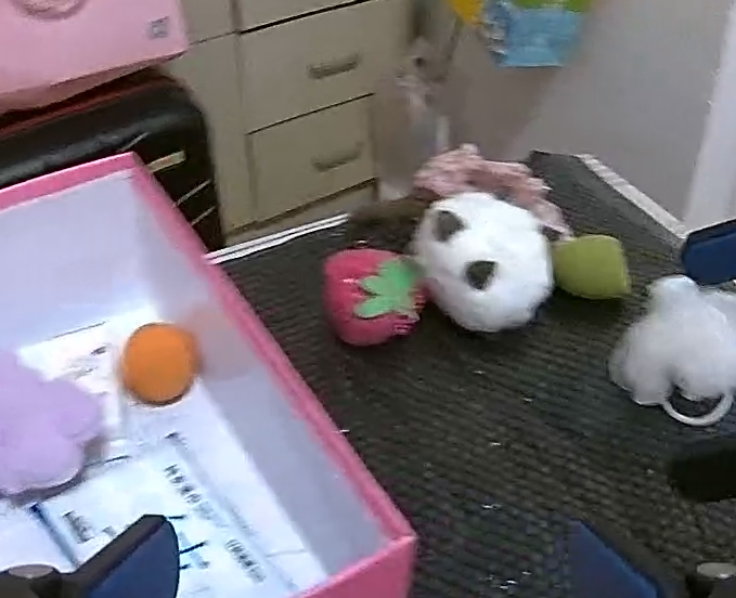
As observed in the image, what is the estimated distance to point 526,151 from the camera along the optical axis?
127.2 centimetres

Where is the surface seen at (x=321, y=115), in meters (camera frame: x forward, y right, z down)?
(1.421, -0.083, -0.328)

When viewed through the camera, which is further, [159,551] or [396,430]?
[396,430]

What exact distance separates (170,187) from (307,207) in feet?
1.702

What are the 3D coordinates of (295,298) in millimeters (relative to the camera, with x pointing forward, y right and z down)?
(510, -46, -1)

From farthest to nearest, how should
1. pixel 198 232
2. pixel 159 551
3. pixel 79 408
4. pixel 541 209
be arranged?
pixel 198 232, pixel 541 209, pixel 79 408, pixel 159 551

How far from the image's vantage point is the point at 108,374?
1.382 feet

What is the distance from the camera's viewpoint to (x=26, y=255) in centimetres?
42.9

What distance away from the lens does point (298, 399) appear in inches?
11.81

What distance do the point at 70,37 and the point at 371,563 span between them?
0.878 metres

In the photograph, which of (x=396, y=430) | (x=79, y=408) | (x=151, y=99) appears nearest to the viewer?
(x=79, y=408)

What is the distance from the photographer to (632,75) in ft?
3.273

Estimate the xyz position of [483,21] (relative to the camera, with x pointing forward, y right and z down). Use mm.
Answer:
(1055, 157, -380)

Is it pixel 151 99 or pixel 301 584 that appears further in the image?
pixel 151 99

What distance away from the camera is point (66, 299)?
458 mm

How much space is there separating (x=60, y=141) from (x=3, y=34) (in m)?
0.156

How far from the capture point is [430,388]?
45.4 centimetres

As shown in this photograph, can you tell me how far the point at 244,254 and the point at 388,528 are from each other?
1.064ft

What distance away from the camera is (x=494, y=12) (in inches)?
40.56

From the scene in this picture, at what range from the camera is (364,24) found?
135.8 centimetres

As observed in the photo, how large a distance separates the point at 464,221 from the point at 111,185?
201 mm

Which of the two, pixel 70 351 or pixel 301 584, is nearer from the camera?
pixel 301 584

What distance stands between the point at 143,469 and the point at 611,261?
300 millimetres
